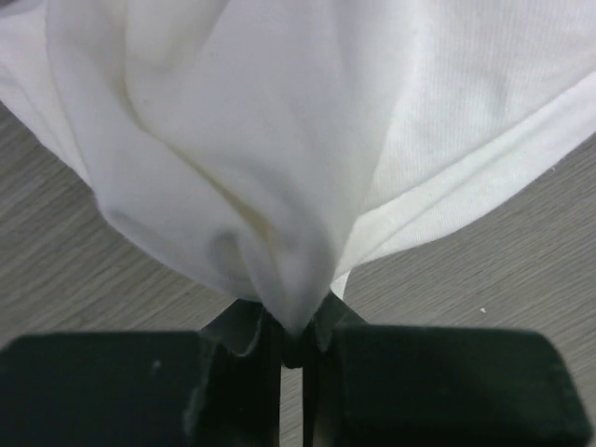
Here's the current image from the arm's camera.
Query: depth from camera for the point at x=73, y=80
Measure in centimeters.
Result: 11.2cm
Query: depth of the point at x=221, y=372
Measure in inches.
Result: 1.5in
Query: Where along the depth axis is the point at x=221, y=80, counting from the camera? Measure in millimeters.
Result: 109mm
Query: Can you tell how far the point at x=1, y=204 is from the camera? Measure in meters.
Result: 0.140m
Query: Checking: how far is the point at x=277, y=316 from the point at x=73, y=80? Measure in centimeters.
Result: 9.6cm
